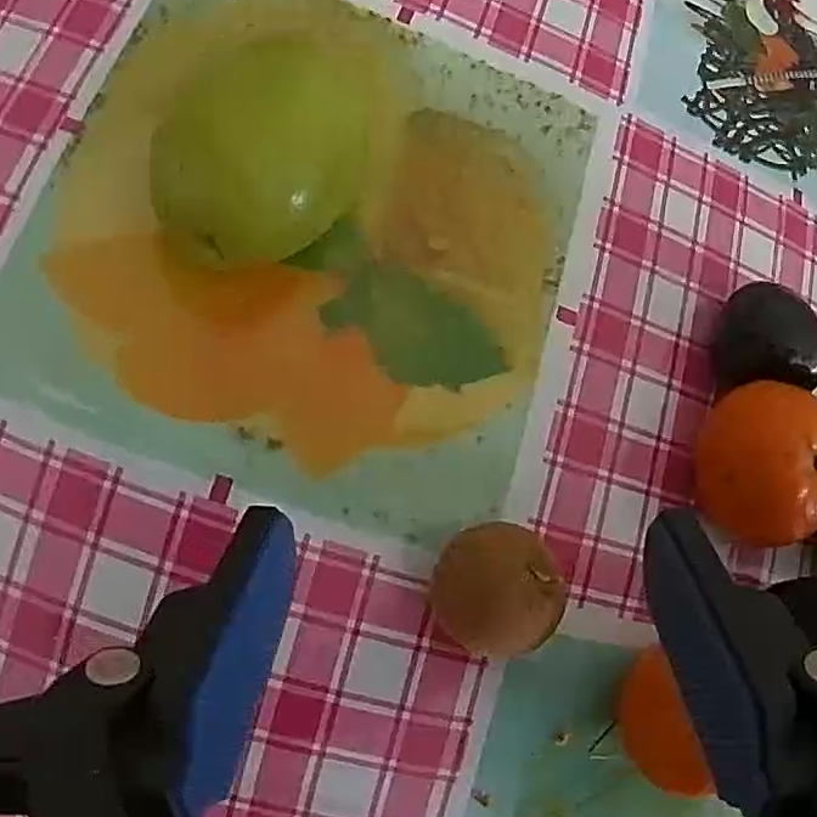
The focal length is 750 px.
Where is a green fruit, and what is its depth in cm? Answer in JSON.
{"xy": [260, 146], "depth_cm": 11.8}
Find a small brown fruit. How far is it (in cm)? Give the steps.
Location: (497, 597)
Opposite edges: (436, 620), (554, 562)
Apparent size = sqrt((554 - 436)^2 + (620 - 562)^2) = 131 px
Real size ≈ 2.3 cm
Distance from the camera = focal length * real size / apparent size = 750 * 2.3 / 131 = 13.2 cm
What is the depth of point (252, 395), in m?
0.138
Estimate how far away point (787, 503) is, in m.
0.143
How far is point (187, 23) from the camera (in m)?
0.151
